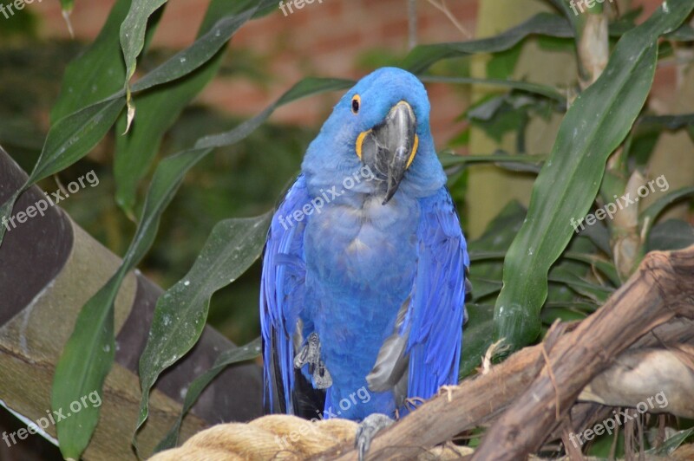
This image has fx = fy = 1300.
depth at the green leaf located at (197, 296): 1.4 m
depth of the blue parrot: 1.5 m
